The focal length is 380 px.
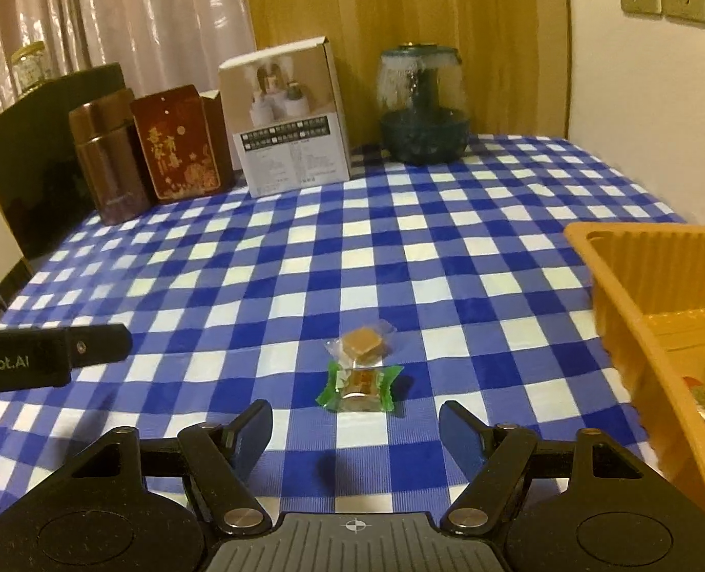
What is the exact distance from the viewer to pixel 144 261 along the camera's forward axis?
395 millimetres

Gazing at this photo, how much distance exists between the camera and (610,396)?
18.4 cm

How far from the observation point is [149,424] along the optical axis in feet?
0.702

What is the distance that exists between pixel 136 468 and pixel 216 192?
514 mm

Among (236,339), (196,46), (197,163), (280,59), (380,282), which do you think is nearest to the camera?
(236,339)

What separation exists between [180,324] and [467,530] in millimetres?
294

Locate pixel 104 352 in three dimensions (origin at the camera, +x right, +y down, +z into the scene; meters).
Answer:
(-0.116, 0.029, 0.150)

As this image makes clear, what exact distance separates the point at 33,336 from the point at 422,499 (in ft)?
0.610

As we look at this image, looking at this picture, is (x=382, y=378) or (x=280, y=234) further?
(x=280, y=234)

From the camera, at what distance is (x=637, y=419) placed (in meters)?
0.165

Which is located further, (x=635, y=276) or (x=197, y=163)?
(x=197, y=163)

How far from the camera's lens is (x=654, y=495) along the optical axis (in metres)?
0.049

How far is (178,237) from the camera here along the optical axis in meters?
0.430

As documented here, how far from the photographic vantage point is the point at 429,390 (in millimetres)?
213

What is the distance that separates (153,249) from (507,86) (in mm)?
584

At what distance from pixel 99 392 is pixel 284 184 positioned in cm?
34.1

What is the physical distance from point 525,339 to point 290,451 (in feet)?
0.537

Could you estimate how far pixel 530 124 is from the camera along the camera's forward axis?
0.577 m

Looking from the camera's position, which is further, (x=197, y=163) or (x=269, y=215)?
(x=197, y=163)

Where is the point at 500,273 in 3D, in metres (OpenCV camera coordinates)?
(0.119, -0.011, 0.294)

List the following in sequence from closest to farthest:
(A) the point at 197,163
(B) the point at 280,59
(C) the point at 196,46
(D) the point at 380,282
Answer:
(D) the point at 380,282
(B) the point at 280,59
(A) the point at 197,163
(C) the point at 196,46

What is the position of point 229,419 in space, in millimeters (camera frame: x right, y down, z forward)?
(-75, 80, 214)

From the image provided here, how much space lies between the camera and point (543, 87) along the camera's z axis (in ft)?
1.754
